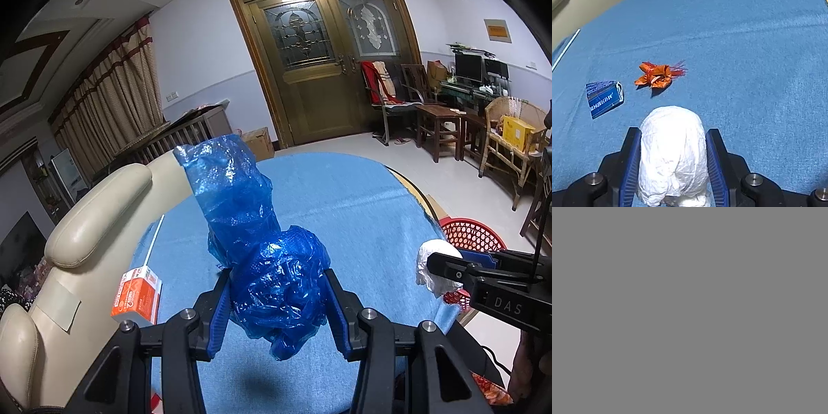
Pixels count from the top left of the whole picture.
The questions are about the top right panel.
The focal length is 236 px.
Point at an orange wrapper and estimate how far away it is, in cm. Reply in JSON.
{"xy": [655, 75], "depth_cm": 40.4}
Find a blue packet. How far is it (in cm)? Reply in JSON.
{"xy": [604, 99], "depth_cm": 42.6}
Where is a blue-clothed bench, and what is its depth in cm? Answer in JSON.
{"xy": [724, 16], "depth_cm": 48.7}
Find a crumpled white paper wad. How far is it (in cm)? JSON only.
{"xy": [672, 155], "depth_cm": 9.9}
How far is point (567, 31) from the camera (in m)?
0.868
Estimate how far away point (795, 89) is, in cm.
28.0
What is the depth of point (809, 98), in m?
0.264
